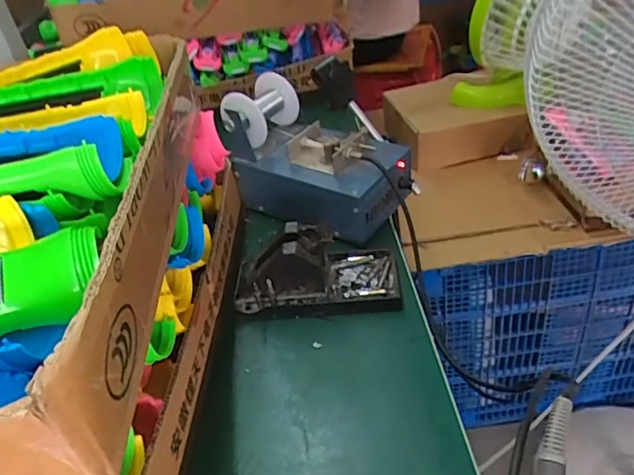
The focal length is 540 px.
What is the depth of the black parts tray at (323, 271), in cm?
51.9
